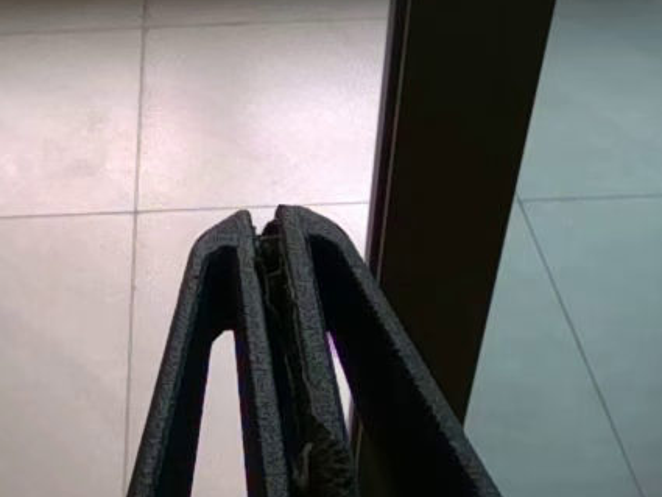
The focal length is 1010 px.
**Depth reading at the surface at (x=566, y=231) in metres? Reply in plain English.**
Estimated at 0.73m.

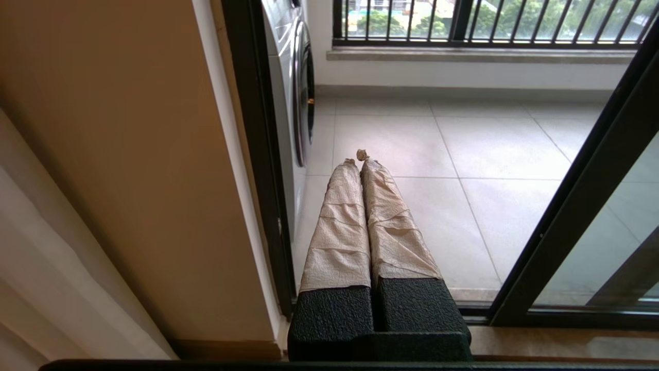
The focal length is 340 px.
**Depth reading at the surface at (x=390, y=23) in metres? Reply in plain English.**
Estimated at 2.01m.

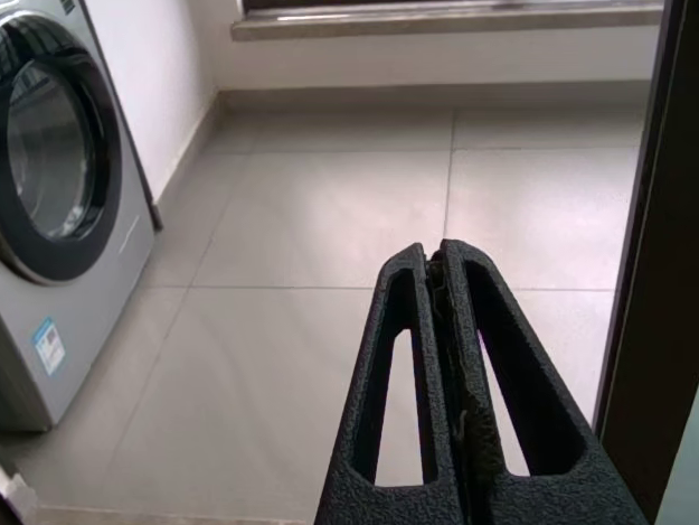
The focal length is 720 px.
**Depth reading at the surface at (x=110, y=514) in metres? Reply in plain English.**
Estimated at 1.29m.

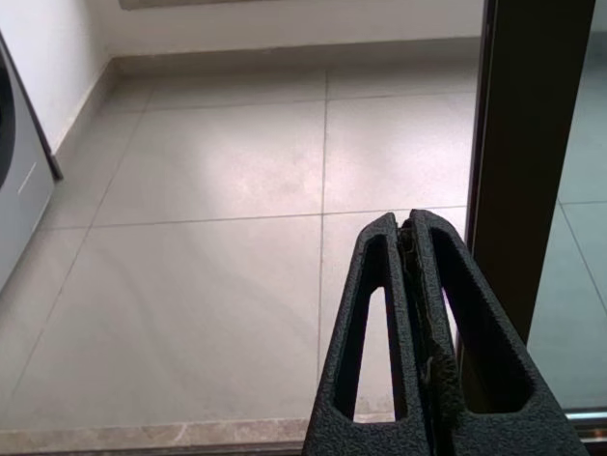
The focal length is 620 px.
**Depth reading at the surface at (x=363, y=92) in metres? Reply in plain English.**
Estimated at 2.02m.

